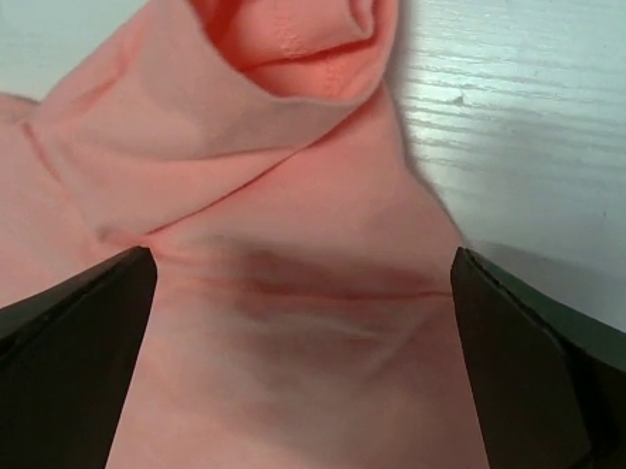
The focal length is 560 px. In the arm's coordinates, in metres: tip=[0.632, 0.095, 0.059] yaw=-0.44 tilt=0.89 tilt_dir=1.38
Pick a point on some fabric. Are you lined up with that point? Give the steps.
Fabric: pixel (223, 139)
Spot straight below the gripper: (341, 243)
Error right in the image ≈ -0.031 m
Error up in the image ≈ 0.034 m
Image right, in the arm's axes = (cos(yaw), sin(yaw)) = (cos(-0.44), sin(-0.44)) = (0.905, -0.426)
Image up, in the arm's axes = (-sin(yaw), cos(yaw)) = (0.426, 0.905)
Move = error right × image right + error up × image up = -0.031 × (0.905, -0.426) + 0.034 × (0.426, 0.905) = (-0.014, 0.044) m
Goal = tip + move = (0.632, 0.095) + (-0.014, 0.044) = (0.618, 0.139) m
Distance to move = √((-0.014)² + 0.044²) = 0.046 m
Lined up (within 0.02 m)? 0.046 ≥ 0.02, so no
